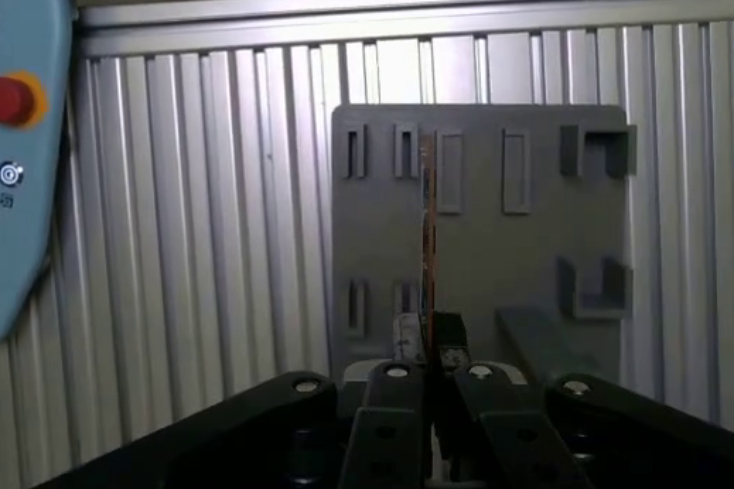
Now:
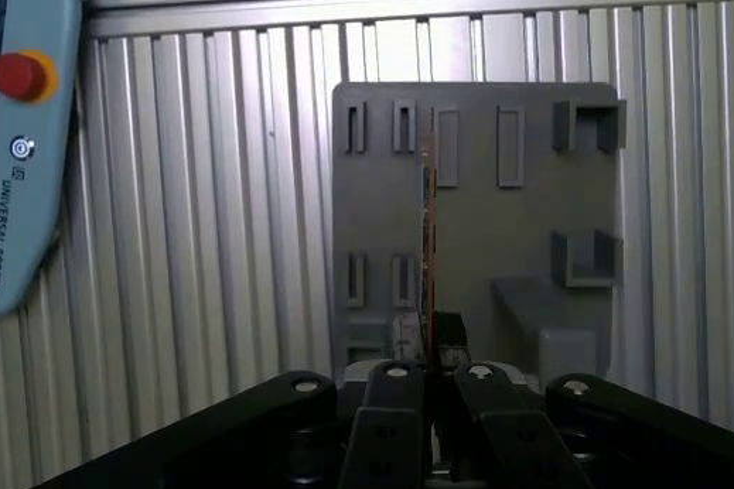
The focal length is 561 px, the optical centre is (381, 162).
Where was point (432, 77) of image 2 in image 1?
[434, 98]
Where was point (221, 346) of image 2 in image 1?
[217, 376]
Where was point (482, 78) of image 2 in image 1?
[487, 100]
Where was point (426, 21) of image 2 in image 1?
[429, 41]
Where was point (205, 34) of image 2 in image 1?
[201, 54]
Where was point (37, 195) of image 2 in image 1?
[26, 223]
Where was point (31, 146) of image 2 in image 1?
[20, 172]
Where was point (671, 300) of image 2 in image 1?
[681, 328]
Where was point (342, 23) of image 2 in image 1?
[342, 42]
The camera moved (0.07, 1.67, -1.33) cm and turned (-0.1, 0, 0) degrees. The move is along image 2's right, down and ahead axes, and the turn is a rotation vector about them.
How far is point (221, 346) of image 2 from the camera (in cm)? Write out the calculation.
In image 1: (217, 376)
Lens distortion: small
Without the rotation = (217, 376) rotated by (0.1, 0, 0) degrees = (217, 375)
Parallax in y = 375 - 346 = 29 px
Pixels from centre = 375 - 162 = 213 px
Depth = (focal length * move down - pixels from centre * move ahead) / parallax = (561 * 1.67 - 213 * (-1.33)) / 29 = (936.87 - (-283.29)) / 29 = 1220.16 / 29 = 42.1 cm
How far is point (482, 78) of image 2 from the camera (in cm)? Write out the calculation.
In image 1: (487, 100)
Lens distortion: small
Without the rotation = (487, 100) rotated by (0.1, 0, 0) degrees = (487, 99)
Parallax in y = 99 - 78 = 21 px
Pixels from centre = 99 - 162 = -63 px
Depth = (focal length * move down - pixels from centre * move ahead) / parallax = (561 * 1.67 - (-63) * (-1.33)) / 21 = (936.87 - 83.79) / 21 = 853.08 / 21 = 40.6 cm
